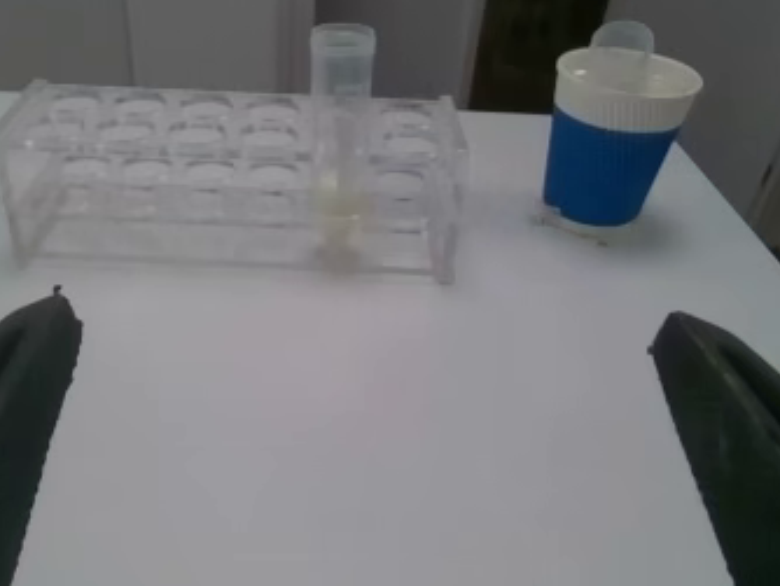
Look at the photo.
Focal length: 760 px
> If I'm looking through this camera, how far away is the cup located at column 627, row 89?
0.408m
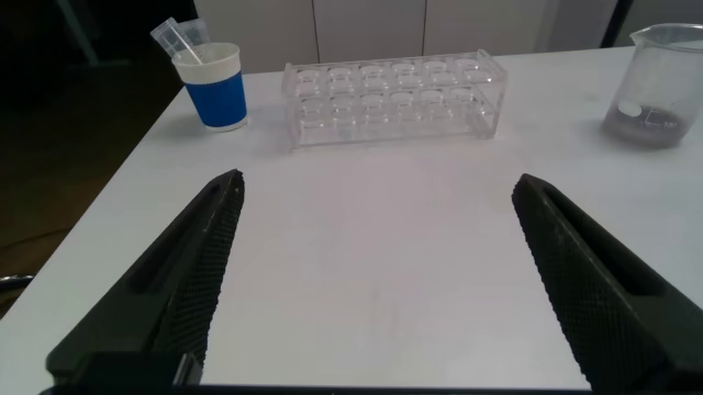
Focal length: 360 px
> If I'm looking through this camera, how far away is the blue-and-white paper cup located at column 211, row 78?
0.405m
